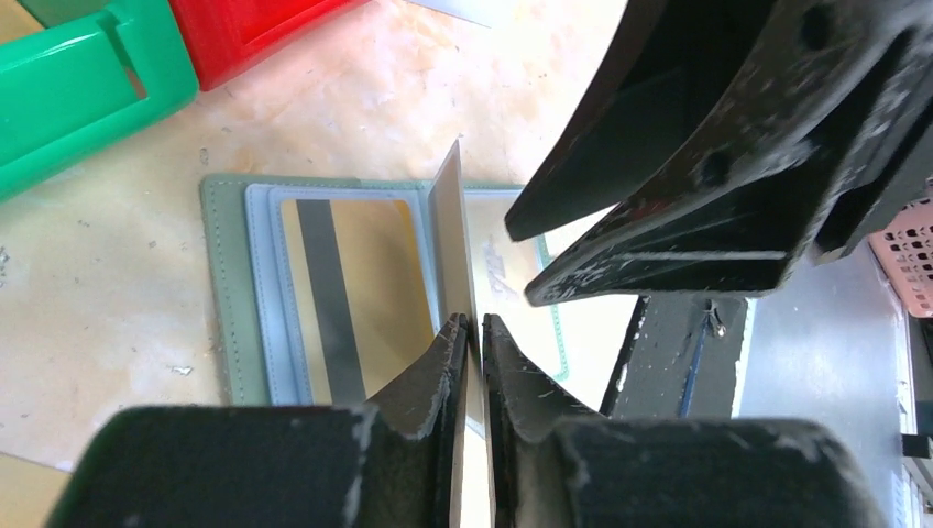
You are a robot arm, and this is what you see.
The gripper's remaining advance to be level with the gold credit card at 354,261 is 3.7 centimeters.
